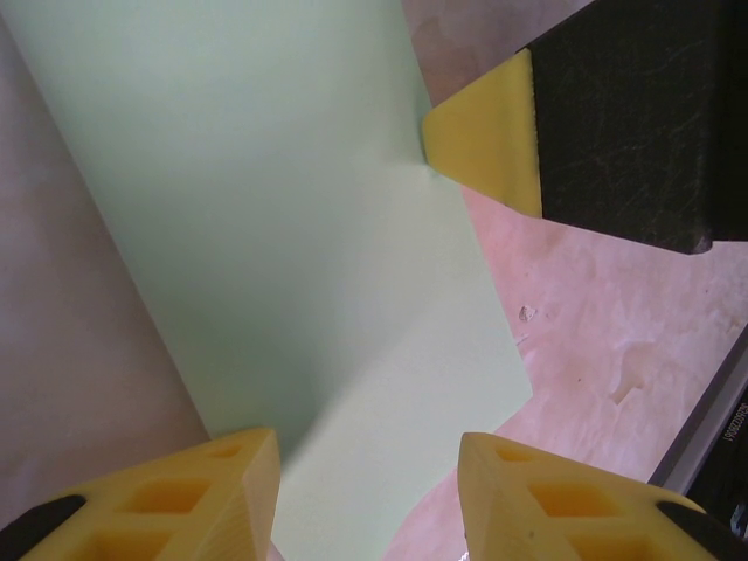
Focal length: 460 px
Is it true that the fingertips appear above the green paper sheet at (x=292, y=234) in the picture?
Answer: No.
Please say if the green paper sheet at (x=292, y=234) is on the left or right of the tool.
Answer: Left.
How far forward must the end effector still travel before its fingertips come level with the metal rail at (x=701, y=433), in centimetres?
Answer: About 15.5 cm.
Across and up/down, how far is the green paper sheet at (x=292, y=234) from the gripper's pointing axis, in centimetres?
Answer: 1.8 cm to the left; 3.5 cm up.
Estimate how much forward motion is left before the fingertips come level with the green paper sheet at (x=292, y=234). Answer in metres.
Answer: About 0.033 m.
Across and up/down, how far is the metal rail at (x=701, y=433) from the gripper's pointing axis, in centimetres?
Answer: 21.6 cm to the right; 14.4 cm down.
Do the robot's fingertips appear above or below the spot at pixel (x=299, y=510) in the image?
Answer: Above.
